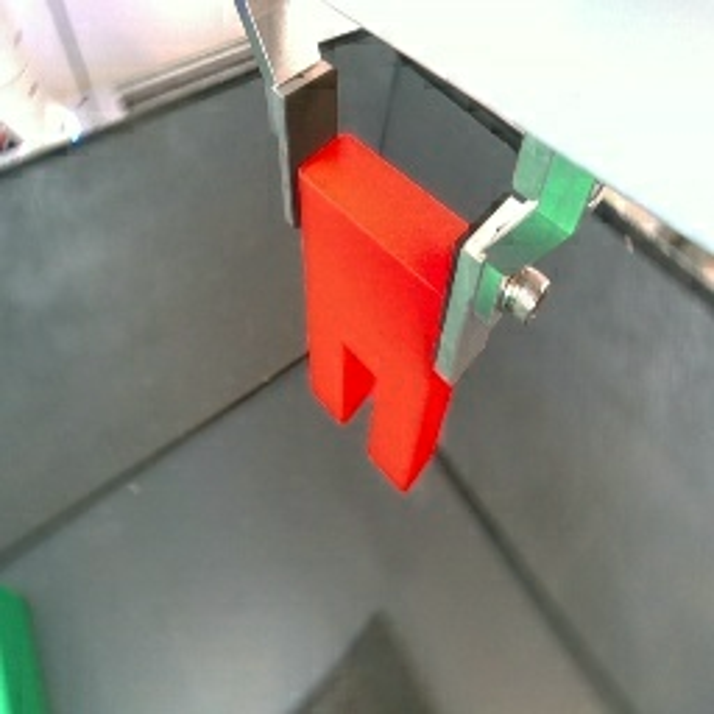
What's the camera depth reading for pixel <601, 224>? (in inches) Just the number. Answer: 13.7
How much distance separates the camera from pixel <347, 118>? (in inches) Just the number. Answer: 18.2
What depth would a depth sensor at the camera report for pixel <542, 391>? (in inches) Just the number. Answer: 14.2
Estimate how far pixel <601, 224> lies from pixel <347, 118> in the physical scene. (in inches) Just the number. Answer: 10.2
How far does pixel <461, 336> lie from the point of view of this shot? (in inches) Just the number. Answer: 4.7
